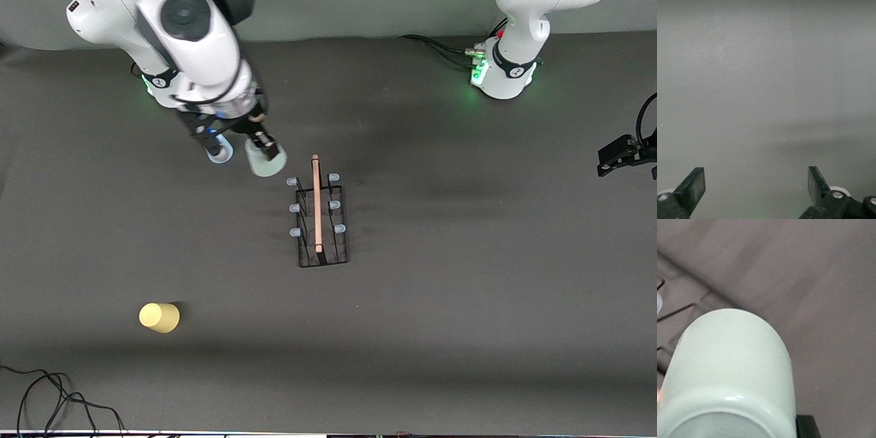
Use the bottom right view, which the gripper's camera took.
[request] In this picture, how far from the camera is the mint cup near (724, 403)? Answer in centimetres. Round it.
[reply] About 12 centimetres from the camera.
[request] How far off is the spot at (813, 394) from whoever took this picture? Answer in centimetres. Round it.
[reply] Roughly 51 centimetres.
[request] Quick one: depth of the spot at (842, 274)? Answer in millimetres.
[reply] That's 463 millimetres.
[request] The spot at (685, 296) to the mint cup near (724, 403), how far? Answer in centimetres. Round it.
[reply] Just about 35 centimetres.
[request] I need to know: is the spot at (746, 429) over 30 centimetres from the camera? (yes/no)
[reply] No.
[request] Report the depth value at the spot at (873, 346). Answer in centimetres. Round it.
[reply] About 49 centimetres from the camera.
